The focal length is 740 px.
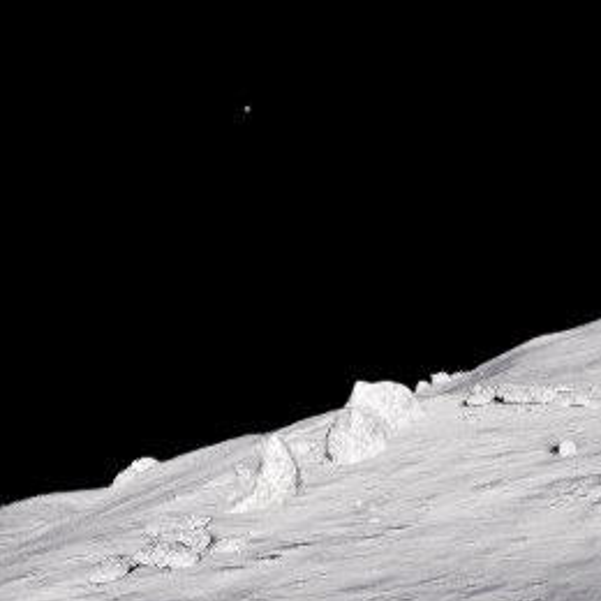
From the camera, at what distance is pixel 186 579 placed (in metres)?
21.9

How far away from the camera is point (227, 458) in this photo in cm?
7018

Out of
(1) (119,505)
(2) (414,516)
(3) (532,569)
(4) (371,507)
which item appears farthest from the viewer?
(1) (119,505)

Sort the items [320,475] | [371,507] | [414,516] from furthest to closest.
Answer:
[320,475]
[371,507]
[414,516]

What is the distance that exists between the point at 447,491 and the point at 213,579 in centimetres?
839

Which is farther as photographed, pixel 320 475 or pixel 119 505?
pixel 119 505

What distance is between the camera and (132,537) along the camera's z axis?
27.7 m

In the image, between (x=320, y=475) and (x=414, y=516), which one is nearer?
(x=414, y=516)

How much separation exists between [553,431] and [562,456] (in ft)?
11.0

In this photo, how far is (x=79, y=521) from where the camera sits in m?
77.4

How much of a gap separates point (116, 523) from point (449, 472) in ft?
43.6

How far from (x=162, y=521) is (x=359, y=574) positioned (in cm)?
976

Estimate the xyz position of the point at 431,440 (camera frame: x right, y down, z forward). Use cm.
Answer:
(557, 585, 3086)

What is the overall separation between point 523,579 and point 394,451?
14323 millimetres

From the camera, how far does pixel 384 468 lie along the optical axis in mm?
29224

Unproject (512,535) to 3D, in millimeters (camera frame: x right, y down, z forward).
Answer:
(5764, 6321, 19870)

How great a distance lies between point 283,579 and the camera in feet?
66.8

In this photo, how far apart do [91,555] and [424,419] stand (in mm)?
15096

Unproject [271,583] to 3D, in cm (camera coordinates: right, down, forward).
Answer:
(-66, 748, 2018)

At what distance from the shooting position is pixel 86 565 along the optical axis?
25.1 meters

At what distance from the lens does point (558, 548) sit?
17.9 m

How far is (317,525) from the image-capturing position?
24963 mm
